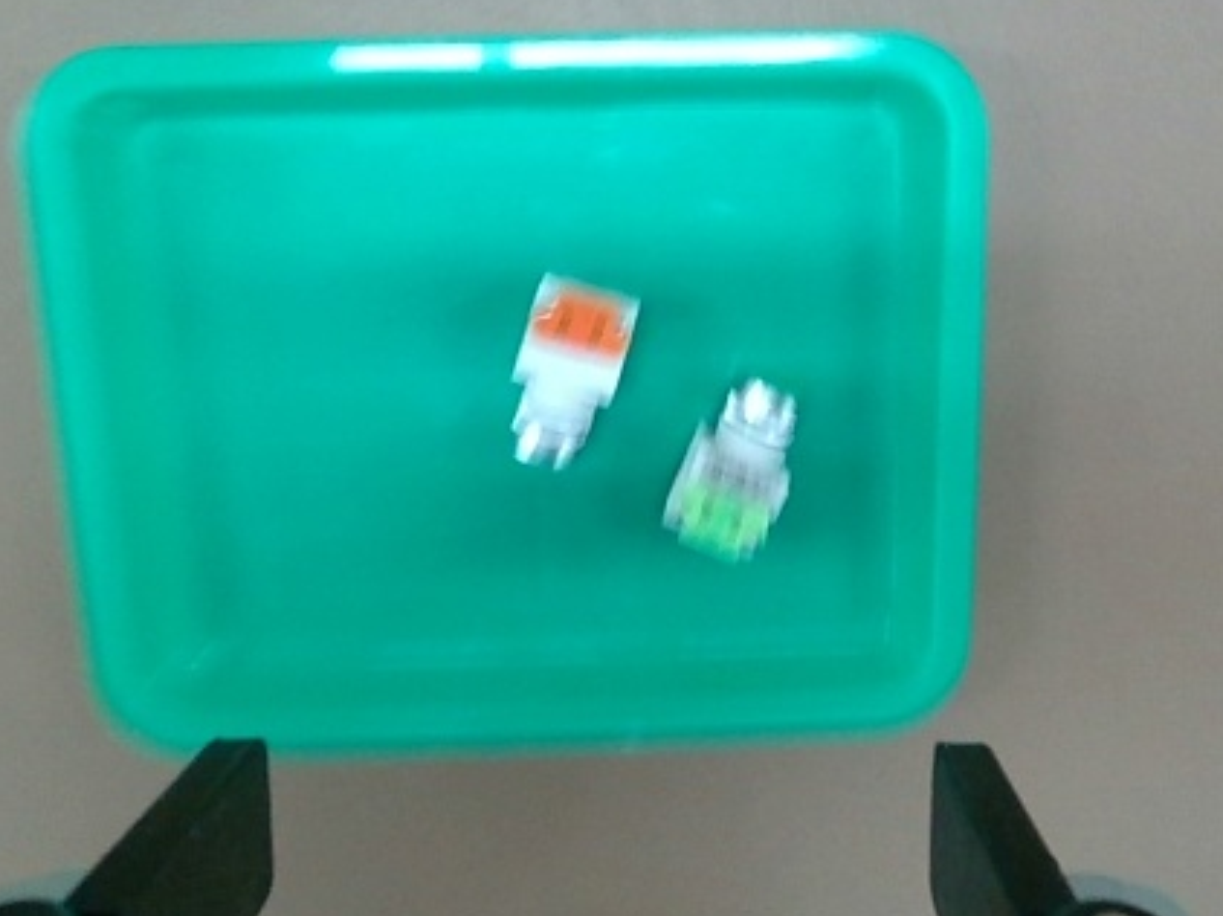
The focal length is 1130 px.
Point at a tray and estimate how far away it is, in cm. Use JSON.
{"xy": [262, 360], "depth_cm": 42.2}
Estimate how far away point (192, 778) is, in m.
0.136
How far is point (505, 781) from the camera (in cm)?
46.4
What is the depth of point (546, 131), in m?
0.410
